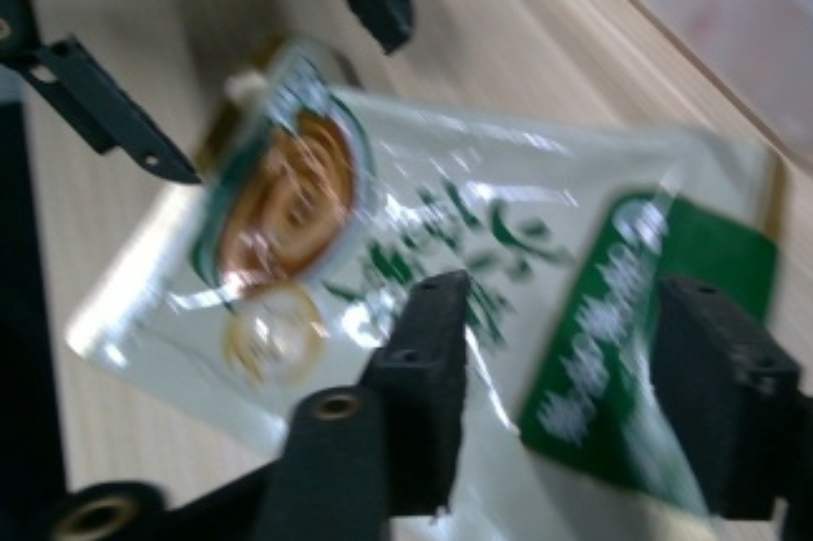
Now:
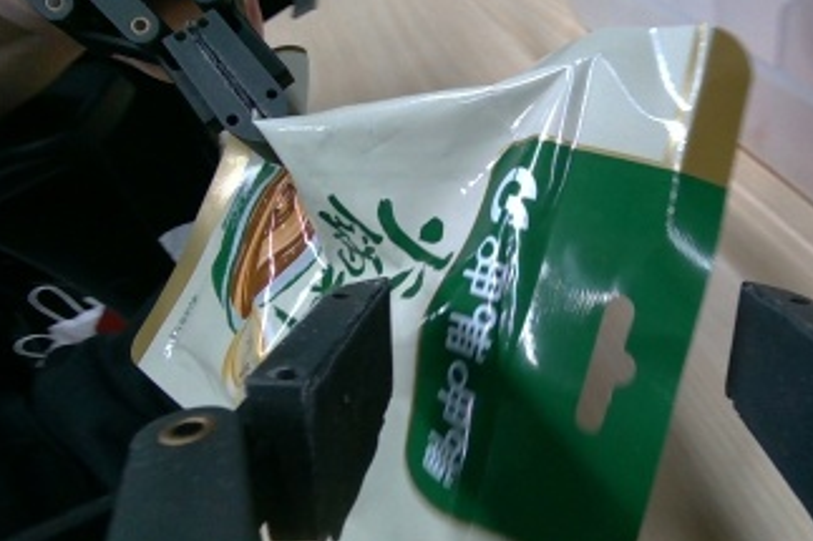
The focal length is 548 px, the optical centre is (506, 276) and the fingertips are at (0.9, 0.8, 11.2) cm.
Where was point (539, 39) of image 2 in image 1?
out of view
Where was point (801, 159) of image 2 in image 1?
[743, 55]
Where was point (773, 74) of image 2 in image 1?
out of view
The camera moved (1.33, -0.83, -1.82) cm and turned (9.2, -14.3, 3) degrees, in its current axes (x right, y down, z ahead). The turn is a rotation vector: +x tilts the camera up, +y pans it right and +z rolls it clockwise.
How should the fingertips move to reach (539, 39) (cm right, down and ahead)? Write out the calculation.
Same point in image 1: out of view, so can't triangulate
Estimated depth ≈ 27.8 cm
Right of the camera = (x − centre x) × depth ÷ focal length = (539 − 506) × 27.8 ÷ 548 = 1.7 cm
Down from the camera = (y − centre y) × depth ÷ focal length = (39 − 276) × 27.8 ÷ 548 = -12.0 cm
Offset = (right, down, depth) − fingertips = (1.7, -12.0, 27.8) − (0.9, 0.8, 11.2) = (0.8, -12.8, 16.6) cm
Between the fingers? no
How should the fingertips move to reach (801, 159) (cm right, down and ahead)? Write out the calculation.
Same point in image 1: (743, 55)
Lens distortion: small
Without the rotation = (743, 55) rotated by (-9.2, 14.3, -3) degrees = (897, 111)
Shift in x = 897 − 801 = 96 px
Pixels from centre = 897 − 506 = 391 px
Depth = (focal length × move right − pixels from centre × move ahead) ÷ shift = (548 × 1.33 − 391 × (-1.82)) ÷ 96 = (728.84 − (-711.62)) ÷ 96 = 1440.46 ÷ 96 = 15.0 cm
Right of the camera = (x − centre x) × depth ÷ focal length = (801 − 506) × 15.0 ÷ 548 = 8.1 cm
Down from the camera = (y − centre y) × depth ÷ focal length = (159 − 276) × 15.0 ÷ 548 = -3.2 cm
Offset = (right, down, depth) − fingertips = (8.1, -3.2, 15.0) − (0.9, 0.8, 11.2) = (7.2, -4.0, 3.8) cm
Between the fingers? no
